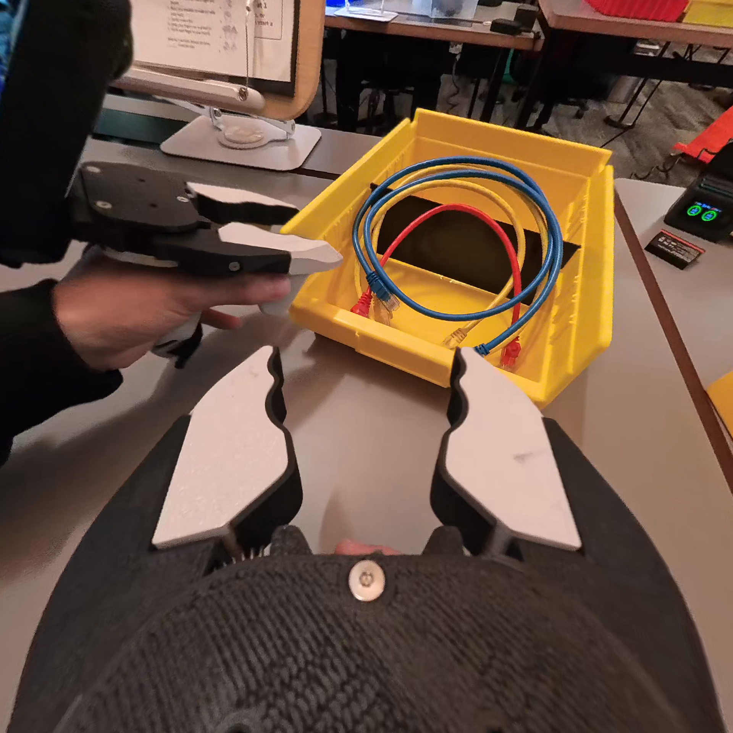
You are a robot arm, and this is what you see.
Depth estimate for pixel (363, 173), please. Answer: 11.0 inches
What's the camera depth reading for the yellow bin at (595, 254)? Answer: 9.1 inches
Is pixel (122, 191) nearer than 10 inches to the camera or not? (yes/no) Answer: Yes
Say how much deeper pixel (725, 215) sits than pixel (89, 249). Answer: 9.1 inches
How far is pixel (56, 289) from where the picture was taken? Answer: 6.4 inches
